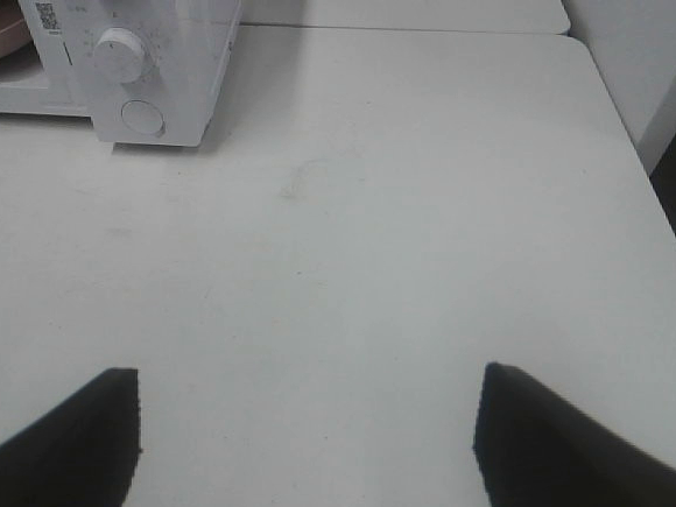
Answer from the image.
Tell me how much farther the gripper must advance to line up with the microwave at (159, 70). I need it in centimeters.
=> 38.4 cm
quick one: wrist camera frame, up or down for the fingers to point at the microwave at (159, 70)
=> up
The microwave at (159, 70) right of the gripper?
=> no
